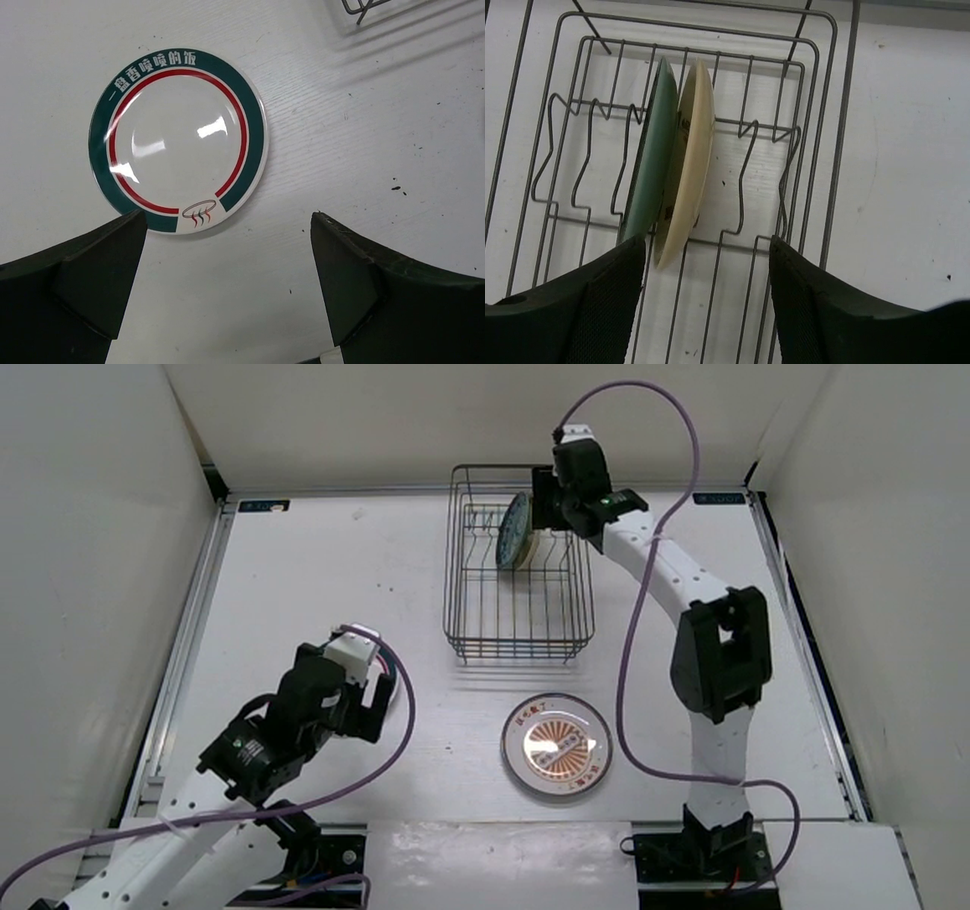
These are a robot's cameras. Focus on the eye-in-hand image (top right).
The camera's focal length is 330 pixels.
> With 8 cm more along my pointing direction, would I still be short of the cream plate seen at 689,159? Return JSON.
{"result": false}
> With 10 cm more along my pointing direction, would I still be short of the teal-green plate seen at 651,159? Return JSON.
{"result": false}
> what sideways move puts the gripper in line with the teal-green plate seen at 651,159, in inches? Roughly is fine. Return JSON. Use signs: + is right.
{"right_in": -1}
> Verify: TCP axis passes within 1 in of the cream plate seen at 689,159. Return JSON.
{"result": true}
